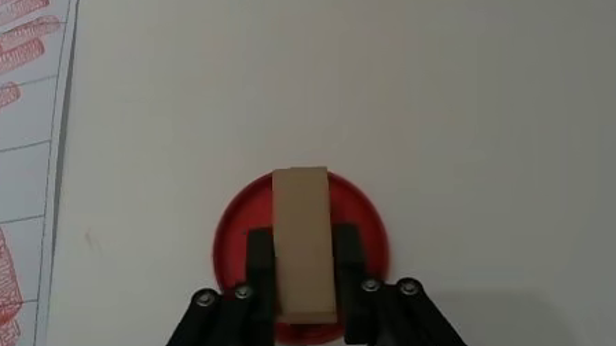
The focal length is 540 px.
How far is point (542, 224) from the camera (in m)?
0.209
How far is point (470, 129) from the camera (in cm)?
23.2
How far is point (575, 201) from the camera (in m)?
0.213
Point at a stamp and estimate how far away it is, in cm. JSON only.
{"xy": [301, 232], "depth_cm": 16.4}
